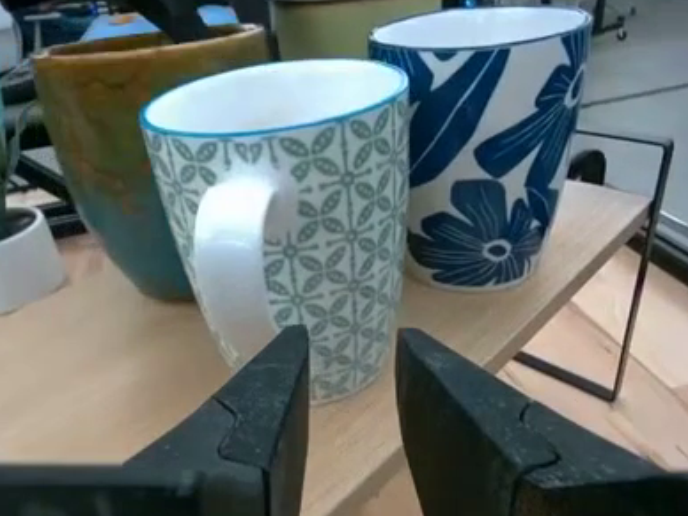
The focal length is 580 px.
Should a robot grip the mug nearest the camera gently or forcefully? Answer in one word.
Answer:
Gently
Give the 3D distance separating the shelf at (x=96, y=357) and the cream mug at (x=344, y=11).
Answer:
8.3 in
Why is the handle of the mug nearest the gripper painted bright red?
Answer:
The handle of that mug is white, not bright red.
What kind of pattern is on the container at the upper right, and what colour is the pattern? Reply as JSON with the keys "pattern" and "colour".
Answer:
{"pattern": "floral", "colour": "blue"}
